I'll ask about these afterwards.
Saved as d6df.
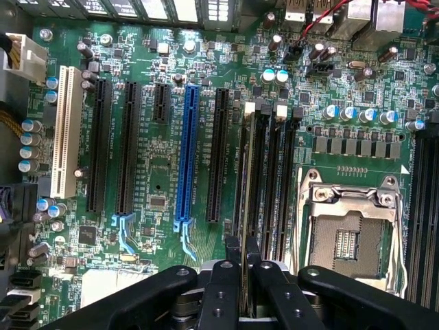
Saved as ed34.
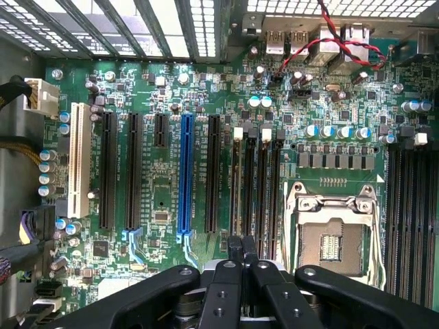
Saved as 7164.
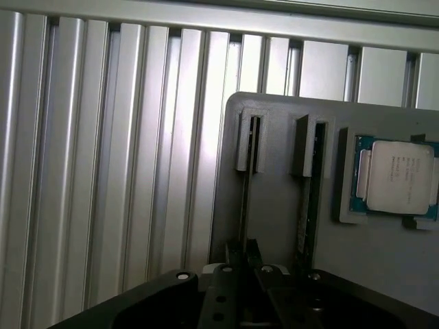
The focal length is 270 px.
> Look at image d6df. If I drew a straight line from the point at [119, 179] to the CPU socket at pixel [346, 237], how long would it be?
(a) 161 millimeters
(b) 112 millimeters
a
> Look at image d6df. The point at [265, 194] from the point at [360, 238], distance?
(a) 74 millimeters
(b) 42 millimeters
a
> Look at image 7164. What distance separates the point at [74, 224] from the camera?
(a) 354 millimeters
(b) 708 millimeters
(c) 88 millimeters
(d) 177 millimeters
d
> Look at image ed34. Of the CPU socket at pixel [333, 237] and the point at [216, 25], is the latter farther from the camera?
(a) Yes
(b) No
b
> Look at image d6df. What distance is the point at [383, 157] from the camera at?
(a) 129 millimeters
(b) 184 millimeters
b
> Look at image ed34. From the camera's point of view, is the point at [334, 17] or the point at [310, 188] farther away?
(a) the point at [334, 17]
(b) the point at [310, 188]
b
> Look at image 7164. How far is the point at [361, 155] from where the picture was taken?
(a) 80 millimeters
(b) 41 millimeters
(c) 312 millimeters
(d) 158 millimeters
d
